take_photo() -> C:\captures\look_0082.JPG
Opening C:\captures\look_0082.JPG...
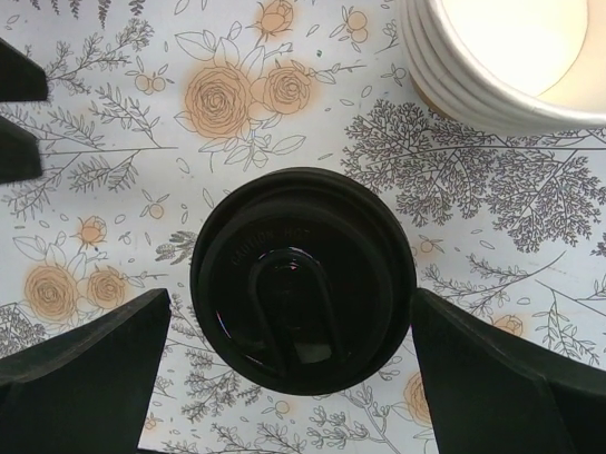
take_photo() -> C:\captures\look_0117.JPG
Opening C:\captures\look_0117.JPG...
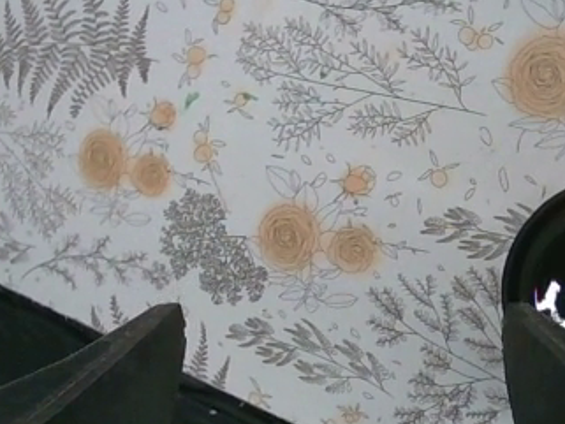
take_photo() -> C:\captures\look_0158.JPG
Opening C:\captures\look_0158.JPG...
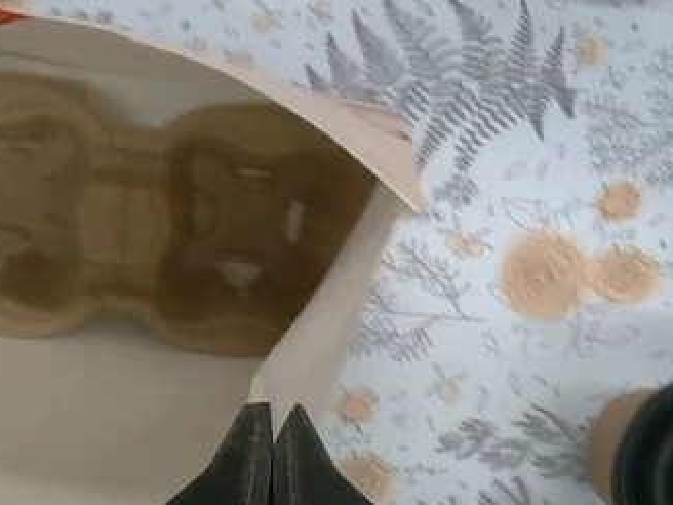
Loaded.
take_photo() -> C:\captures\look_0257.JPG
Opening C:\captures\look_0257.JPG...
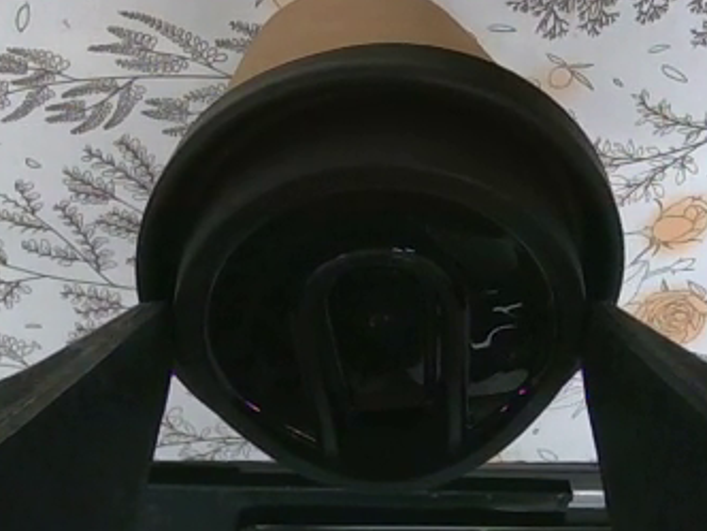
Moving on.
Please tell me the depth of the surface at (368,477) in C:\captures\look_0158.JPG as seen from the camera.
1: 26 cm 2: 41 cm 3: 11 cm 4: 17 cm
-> 2: 41 cm
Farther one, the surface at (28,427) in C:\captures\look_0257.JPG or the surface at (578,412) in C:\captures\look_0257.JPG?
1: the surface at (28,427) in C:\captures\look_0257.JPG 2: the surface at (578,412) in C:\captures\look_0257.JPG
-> 2: the surface at (578,412) in C:\captures\look_0257.JPG
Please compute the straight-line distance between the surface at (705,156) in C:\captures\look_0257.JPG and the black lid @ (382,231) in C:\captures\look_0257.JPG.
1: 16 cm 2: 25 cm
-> 1: 16 cm
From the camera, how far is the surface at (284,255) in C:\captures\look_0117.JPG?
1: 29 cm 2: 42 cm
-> 2: 42 cm
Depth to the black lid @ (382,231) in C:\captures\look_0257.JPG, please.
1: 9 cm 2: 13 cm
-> 2: 13 cm
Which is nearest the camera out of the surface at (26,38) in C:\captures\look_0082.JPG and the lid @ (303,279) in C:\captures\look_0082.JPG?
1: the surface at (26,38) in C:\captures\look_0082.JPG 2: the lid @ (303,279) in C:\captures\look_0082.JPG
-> 2: the lid @ (303,279) in C:\captures\look_0082.JPG
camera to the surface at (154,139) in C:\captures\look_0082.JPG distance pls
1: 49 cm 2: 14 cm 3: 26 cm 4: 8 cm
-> 3: 26 cm
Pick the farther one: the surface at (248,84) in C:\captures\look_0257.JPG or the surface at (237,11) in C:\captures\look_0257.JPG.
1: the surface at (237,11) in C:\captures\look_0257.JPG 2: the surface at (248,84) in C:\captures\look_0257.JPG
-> 1: the surface at (237,11) in C:\captures\look_0257.JPG
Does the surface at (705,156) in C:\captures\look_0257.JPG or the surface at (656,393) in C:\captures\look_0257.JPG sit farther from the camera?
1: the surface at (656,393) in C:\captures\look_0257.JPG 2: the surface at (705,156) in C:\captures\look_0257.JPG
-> 2: the surface at (705,156) in C:\captures\look_0257.JPG
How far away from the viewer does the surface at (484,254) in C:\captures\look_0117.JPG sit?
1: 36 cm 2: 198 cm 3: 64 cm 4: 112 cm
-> 1: 36 cm
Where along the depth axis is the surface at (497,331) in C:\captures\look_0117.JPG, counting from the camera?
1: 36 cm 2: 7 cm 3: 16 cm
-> 1: 36 cm
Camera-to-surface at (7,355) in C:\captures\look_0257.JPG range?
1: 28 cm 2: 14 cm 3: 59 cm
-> 1: 28 cm
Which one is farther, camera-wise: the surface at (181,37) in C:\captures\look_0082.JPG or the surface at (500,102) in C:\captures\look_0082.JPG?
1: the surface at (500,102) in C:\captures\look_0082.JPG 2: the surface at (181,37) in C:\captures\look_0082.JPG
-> 2: the surface at (181,37) in C:\captures\look_0082.JPG
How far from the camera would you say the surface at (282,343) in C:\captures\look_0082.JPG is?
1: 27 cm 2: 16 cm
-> 2: 16 cm
